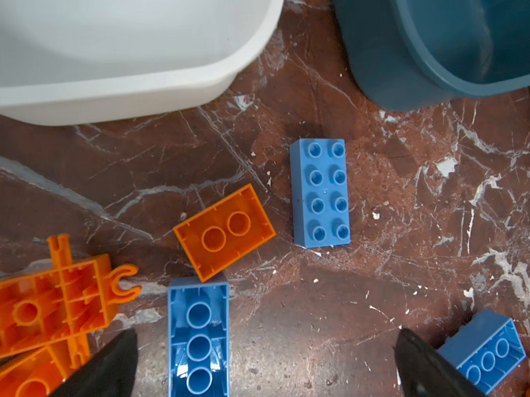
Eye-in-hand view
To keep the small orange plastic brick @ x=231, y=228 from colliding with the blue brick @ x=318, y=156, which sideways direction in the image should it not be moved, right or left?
right

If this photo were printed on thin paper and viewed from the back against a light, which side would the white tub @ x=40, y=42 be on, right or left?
right

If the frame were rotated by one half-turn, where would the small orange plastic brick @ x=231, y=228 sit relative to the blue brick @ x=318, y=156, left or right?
right

